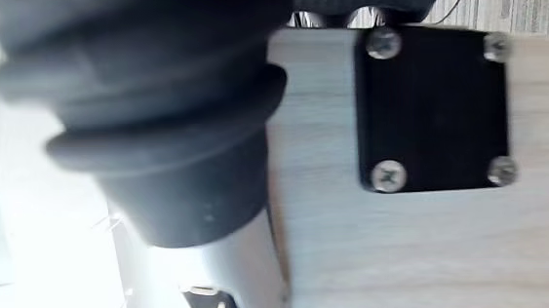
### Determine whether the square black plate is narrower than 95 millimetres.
yes

